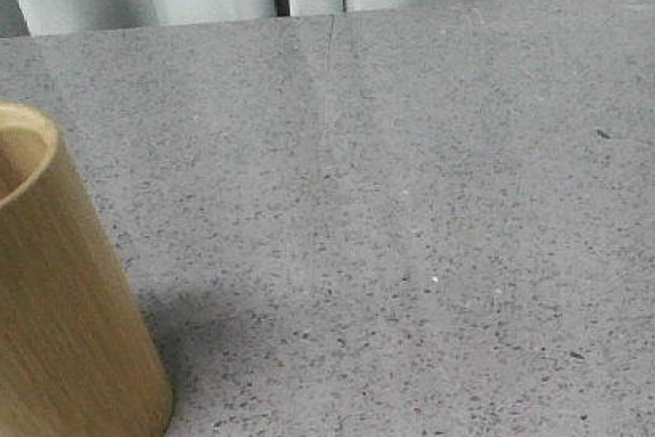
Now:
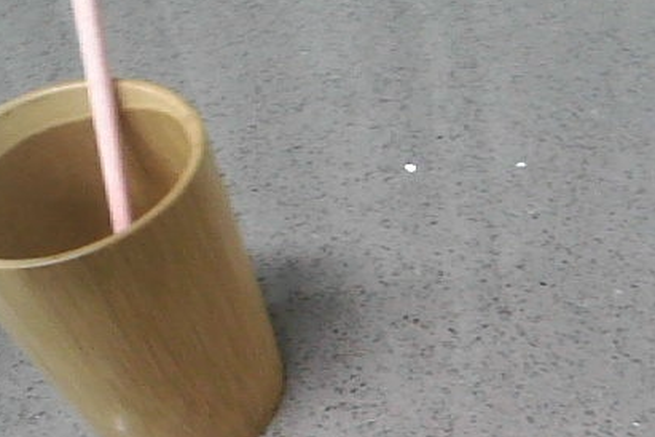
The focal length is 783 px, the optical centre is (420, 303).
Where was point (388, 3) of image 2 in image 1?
[276, 70]
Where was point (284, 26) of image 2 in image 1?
[178, 96]
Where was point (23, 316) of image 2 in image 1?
out of view
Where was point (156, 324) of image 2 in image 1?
[15, 319]
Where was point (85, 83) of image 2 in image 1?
out of view
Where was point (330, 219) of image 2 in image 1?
[222, 255]
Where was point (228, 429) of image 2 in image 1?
out of view
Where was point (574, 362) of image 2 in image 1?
[459, 357]
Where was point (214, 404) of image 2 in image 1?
[91, 414]
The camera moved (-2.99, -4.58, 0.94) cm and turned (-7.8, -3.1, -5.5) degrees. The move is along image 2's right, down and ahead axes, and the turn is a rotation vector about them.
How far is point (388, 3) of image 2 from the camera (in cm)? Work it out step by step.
Same point in image 1: (276, 70)
Lens distortion: small
Without the rotation = (276, 70) rotated by (7.8, 3.1, 5.5) degrees = (342, -61)
Disparity in y = -61 − 3 = -64 px
Pixels from centre = -61 − 303 = -364 px
Depth = (focal length × move down − pixels from centre × move ahead) / disparity = (783 × (-4.58) − (-364) × 0.94) / (-64) = (-3586.14 − (-342.16)) / (-64) = -3243.98 / (-64) = 50.7 cm
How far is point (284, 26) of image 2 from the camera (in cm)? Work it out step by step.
Same point in image 1: (178, 96)
Lens distortion: small
Without the rotation = (178, 96) rotated by (7.8, 3.1, 5.5) degrees = (240, -40)
Disparity in y = -40 − 26 = -66 px
Pixels from centre = -40 − 303 = -343 px
Depth = (focal length × move down − pixels from centre × move ahead) / disparity = (783 × (-4.58) − (-343) × 0.94) / (-66) = (-3586.14 − (-322.42)) / (-66) = -3263.72 / (-66) = 49.5 cm
